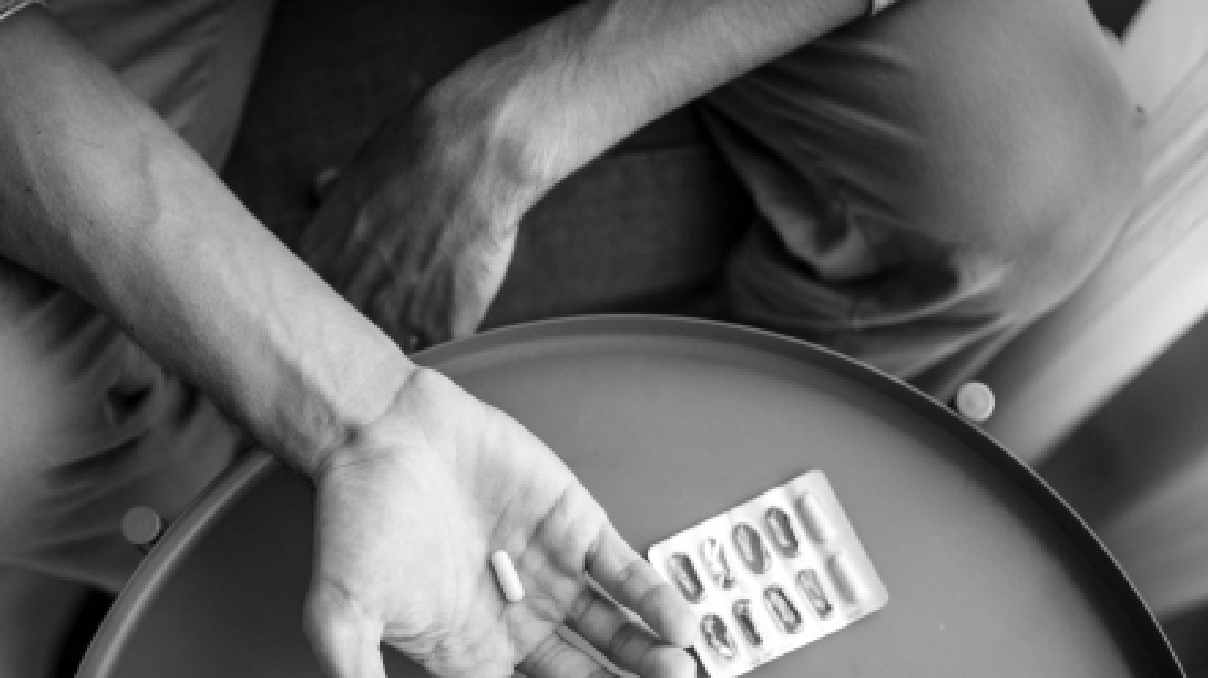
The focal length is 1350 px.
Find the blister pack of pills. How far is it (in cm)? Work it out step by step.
Location: (772, 575)
Edges: (692, 605), (859, 542)
Apparent size = √((859 - 692)² + (605 - 542)²) = 178 px
True size ≈ 7.6 cm
Depth = focal length · true size / apparent size = 1350 · 7.6 / 178 = 57.6 cm
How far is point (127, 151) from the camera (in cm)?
60.3
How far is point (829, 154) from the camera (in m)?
0.71
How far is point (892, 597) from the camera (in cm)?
57.5
